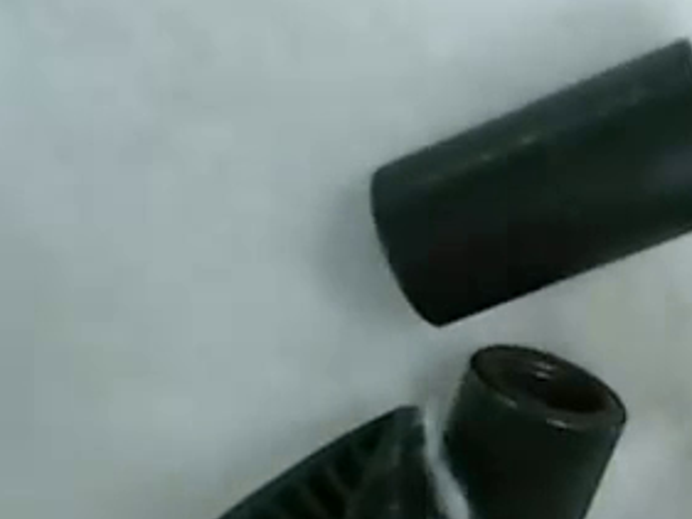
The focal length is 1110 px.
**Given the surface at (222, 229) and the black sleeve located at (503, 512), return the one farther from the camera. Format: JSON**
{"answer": "surface at (222, 229)"}

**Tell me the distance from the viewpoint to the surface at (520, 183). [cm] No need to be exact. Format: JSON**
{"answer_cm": 13}

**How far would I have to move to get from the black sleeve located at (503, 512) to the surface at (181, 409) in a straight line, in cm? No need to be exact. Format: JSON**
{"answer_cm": 5}

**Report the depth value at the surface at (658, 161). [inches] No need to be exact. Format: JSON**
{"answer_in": 5}

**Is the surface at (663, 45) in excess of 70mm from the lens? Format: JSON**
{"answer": true}

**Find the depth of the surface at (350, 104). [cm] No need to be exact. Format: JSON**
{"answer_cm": 14}

